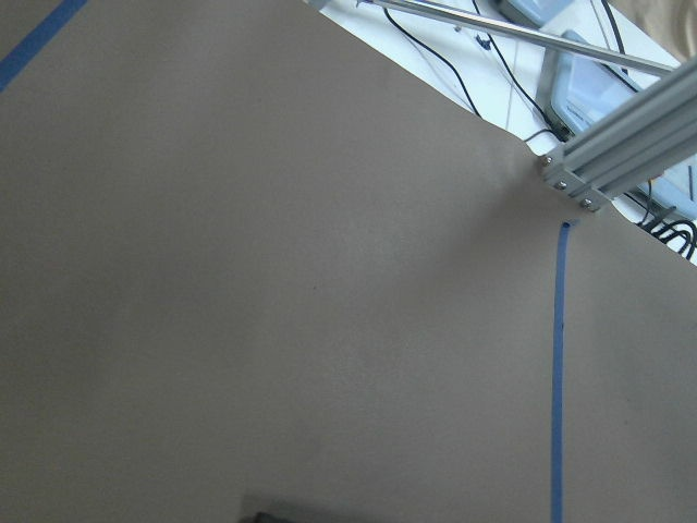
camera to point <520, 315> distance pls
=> I'd say 40.5 cm.
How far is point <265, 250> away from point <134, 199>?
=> Somewhere around 8.7 cm.
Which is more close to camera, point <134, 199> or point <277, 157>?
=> That's point <134, 199>.
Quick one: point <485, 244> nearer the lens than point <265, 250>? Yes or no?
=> No.
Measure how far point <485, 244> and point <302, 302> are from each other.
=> Best guess: 17.4 cm.
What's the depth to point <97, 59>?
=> Point <97, 59> sits about 34.6 cm away.
